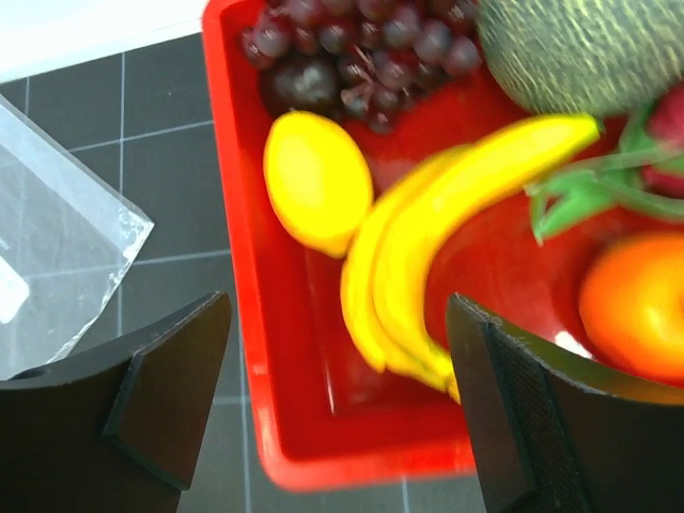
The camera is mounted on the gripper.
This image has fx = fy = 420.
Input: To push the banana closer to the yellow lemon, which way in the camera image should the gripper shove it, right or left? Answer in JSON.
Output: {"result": "left"}
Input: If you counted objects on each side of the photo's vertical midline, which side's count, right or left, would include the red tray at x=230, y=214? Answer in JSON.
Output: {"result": "left"}
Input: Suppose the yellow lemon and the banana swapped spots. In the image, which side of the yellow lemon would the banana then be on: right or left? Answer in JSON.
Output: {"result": "left"}
